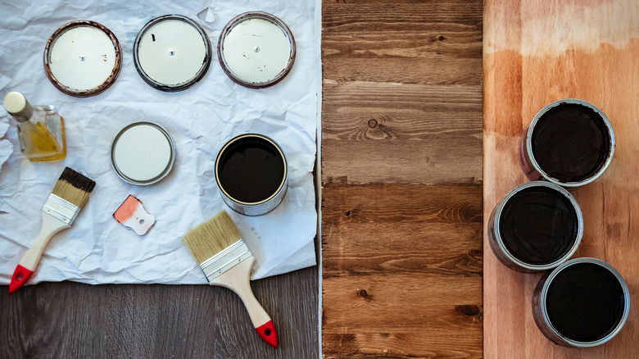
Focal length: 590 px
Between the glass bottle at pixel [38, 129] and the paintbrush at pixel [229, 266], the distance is 12.4 inches.
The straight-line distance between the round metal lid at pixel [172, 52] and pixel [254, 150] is 7.8 inches.
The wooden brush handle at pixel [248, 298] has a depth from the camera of 31.2 inches.
